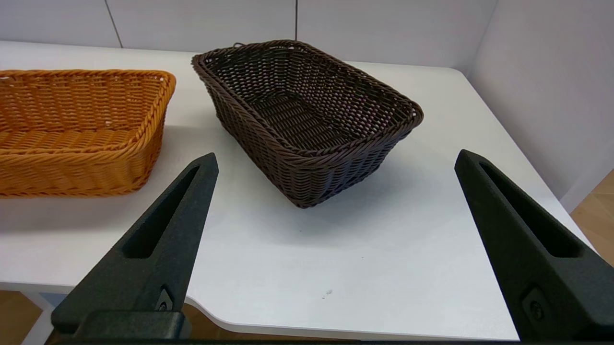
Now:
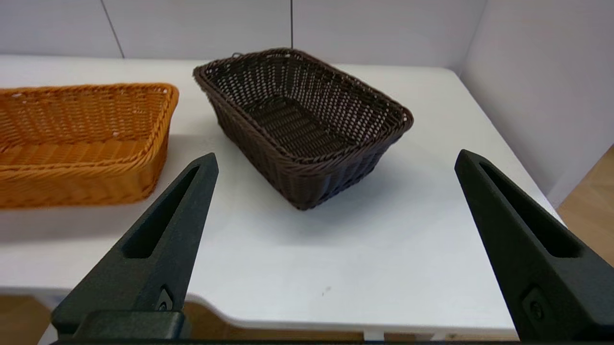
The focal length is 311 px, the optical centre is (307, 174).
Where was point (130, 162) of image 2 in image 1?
[119, 149]
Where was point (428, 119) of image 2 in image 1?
[436, 119]
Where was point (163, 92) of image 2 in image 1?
[159, 80]
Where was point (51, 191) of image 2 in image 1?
[33, 179]
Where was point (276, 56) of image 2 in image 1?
[279, 48]
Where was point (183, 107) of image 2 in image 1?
[181, 99]
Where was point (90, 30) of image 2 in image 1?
[88, 17]
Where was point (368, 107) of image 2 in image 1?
[375, 102]
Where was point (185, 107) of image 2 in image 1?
[183, 98]
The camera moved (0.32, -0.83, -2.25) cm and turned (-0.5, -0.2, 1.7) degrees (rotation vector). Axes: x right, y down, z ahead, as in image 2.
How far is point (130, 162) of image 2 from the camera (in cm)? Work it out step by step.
In image 1: (119, 149)
Lens distortion: small
Corrected for the turn = (119, 149) rotated by (0.5, 0.2, -1.7) degrees = (120, 152)
Shift in x = 120 − 130 = -10 px
Pixels from centre = 120 − 307 = -187 px
Depth = (focal length × move right − pixels from centre × move ahead) / shift = (311 × 0.32 − (-187) × (-2.25)) / (-10) = (99.52 − 420.75) / (-10) = -321.23 / (-10) = 32.1 cm
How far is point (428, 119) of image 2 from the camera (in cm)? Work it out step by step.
In image 1: (436, 119)
Lens distortion: small
Corrected for the turn = (436, 119) rotated by (0.5, 0.2, -1.7) degrees = (436, 112)
Shift in x = 436 − 428 = 8 px, too small to triangulate
Depth ≈ 54.2 cm
